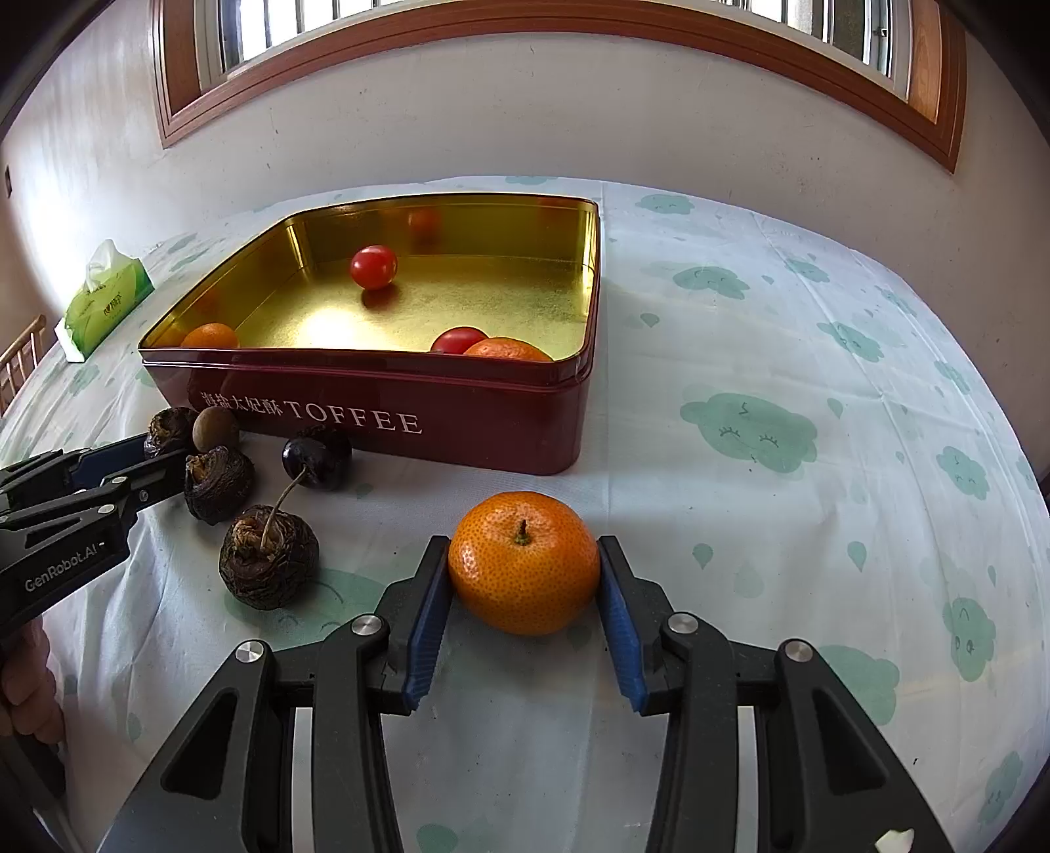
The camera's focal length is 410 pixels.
Question: To guard the mandarin at (213, 336) against a sideways collision with the tangerine at (523, 555), on which side of the mandarin at (213, 336) should a bumper go, right or left?
Answer: right

Question: To move the view from the tomato at (373, 268) over to the mandarin at (213, 336), should the frame pan right or left?
Answer: left

Question: In a top-to-bottom list of what's in the photo, would the tomato at (373, 268) be placed ahead of the tangerine at (523, 555)?
Answer: yes

